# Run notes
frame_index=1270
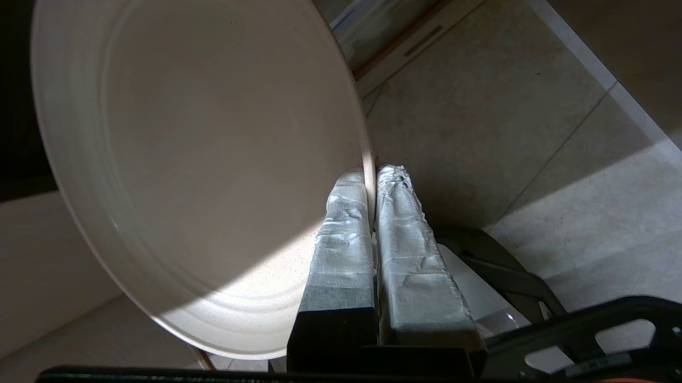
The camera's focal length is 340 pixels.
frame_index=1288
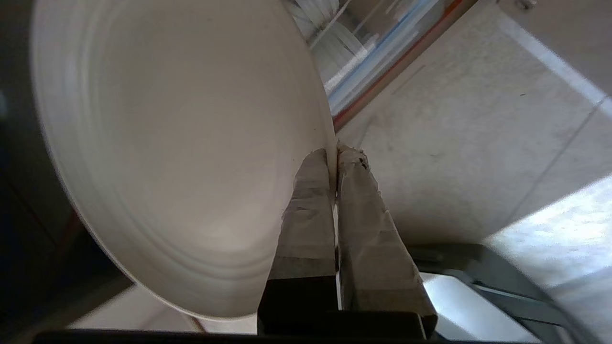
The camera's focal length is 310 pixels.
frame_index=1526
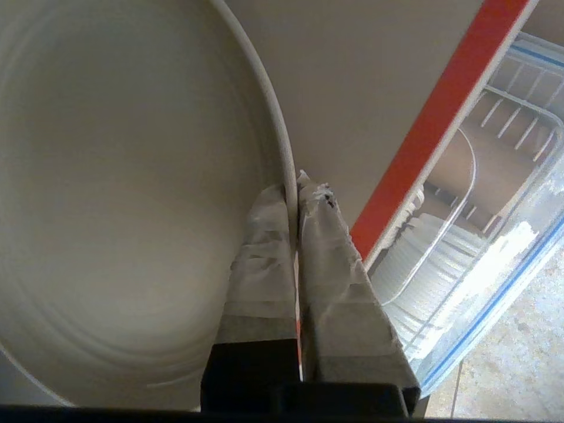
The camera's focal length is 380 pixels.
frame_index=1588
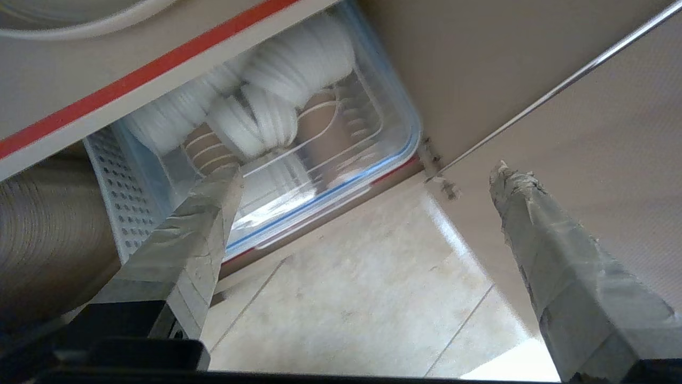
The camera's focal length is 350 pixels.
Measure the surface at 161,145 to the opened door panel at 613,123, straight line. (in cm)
41.7
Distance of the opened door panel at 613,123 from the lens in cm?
17.1
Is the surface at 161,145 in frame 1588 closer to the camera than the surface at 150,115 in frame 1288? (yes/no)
no
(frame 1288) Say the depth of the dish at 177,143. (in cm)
19.2
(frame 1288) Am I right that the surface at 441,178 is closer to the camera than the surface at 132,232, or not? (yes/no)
no
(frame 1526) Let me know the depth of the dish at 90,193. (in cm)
18.0
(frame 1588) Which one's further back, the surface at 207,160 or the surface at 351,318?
surface at 351,318
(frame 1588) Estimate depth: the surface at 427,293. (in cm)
63.8
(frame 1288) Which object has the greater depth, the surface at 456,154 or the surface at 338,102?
surface at 456,154
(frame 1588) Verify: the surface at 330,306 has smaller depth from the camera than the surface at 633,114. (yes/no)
no
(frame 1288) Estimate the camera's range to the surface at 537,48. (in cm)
51.6
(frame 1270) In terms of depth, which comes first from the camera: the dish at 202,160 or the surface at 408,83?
dish at 202,160
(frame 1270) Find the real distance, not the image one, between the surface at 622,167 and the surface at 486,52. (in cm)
29.8
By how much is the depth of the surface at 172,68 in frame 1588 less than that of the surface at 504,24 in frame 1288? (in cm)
34.5
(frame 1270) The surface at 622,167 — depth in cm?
56.1
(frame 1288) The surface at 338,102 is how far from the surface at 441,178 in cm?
35.7
